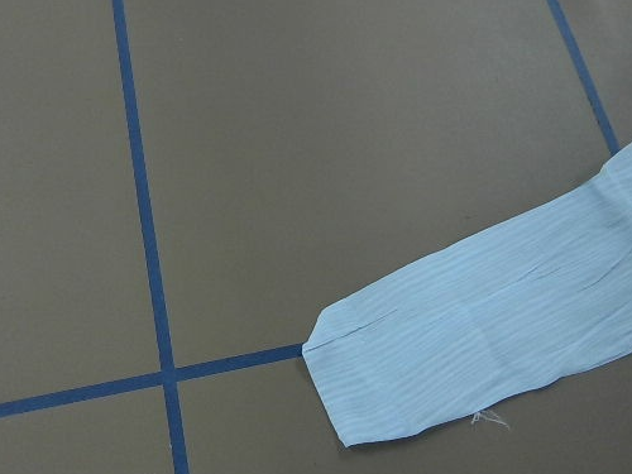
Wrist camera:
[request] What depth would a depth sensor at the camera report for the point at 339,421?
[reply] 424 mm.
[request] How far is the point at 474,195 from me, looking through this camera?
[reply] 496 mm.
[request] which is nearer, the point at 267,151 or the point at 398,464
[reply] The point at 398,464.
